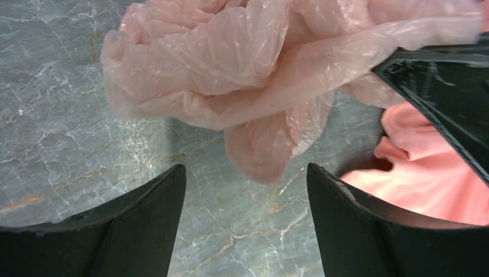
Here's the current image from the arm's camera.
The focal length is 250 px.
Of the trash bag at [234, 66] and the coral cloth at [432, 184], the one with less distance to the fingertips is the trash bag.
